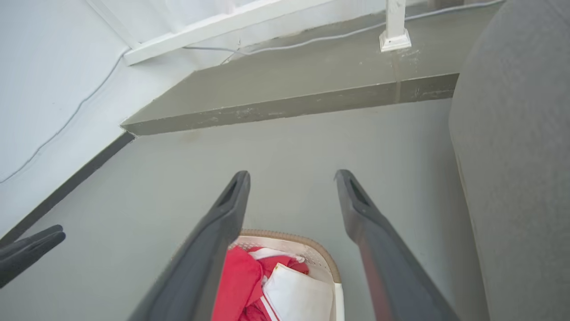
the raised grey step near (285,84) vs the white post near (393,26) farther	the raised grey step
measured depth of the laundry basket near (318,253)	30.0 centimeters
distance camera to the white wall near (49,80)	65.9 centimeters
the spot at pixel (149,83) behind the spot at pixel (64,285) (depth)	21.8 centimeters
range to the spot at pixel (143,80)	81.3 centimeters
